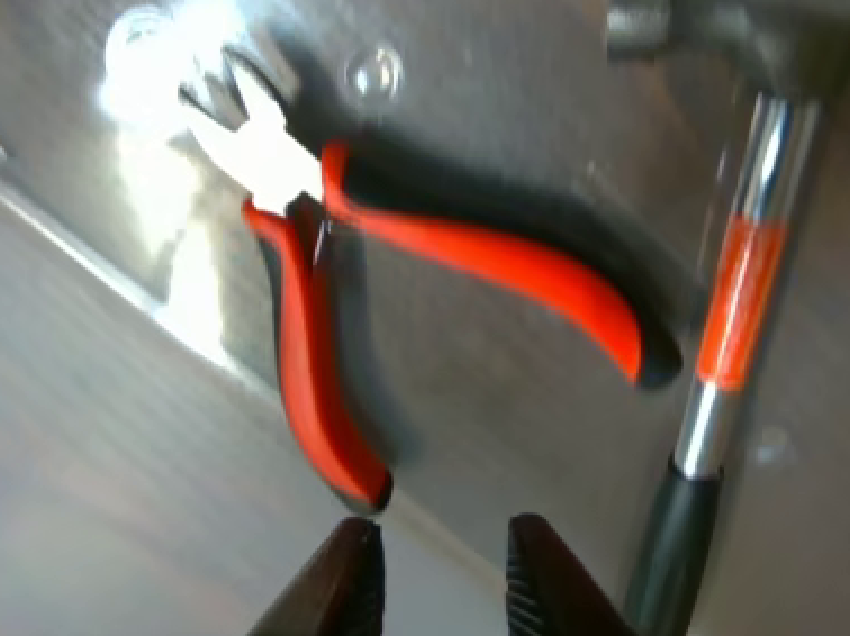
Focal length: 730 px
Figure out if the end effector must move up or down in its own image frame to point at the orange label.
up
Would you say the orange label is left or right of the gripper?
right
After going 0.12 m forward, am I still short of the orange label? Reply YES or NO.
NO
